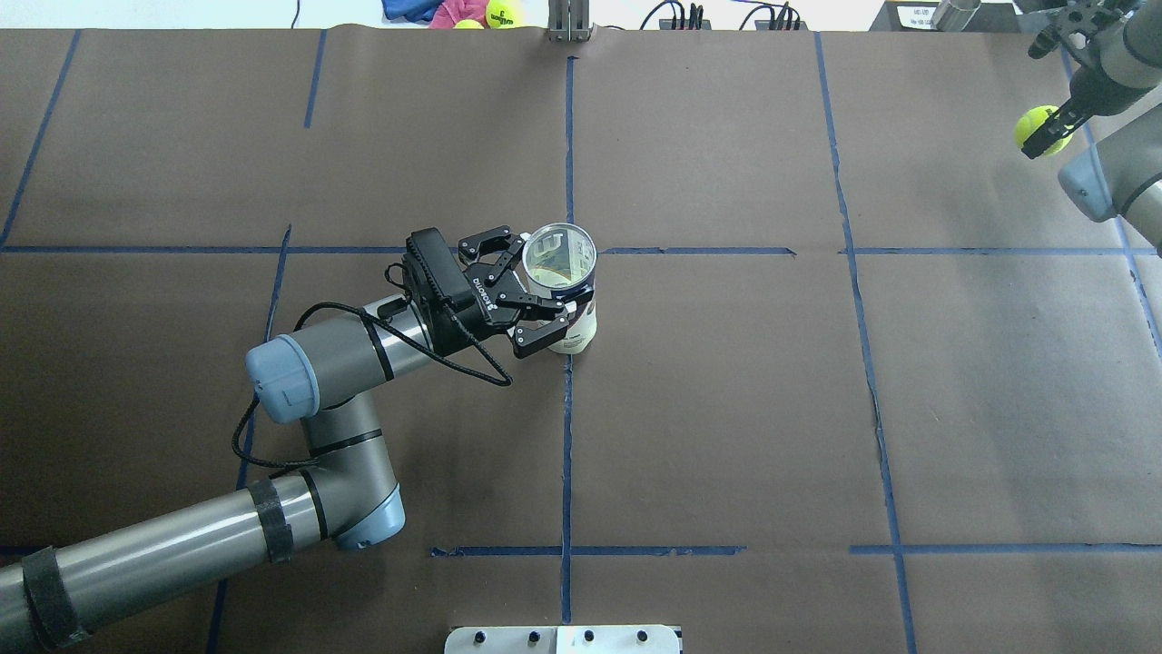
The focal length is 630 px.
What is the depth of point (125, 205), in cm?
91.6
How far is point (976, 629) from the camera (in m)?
0.73
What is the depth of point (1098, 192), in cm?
65.5
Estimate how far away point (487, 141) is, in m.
0.96
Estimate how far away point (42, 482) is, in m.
0.77
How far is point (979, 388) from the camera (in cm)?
82.9
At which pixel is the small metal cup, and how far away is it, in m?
(949, 14), 1.077 m
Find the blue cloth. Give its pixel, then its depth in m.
(414, 11), 1.178 m
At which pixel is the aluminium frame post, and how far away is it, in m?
(567, 19), 0.989 m
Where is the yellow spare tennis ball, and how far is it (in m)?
(499, 14), 1.121 m
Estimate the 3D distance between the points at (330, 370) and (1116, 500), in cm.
92.9
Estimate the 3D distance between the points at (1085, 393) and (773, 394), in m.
0.41
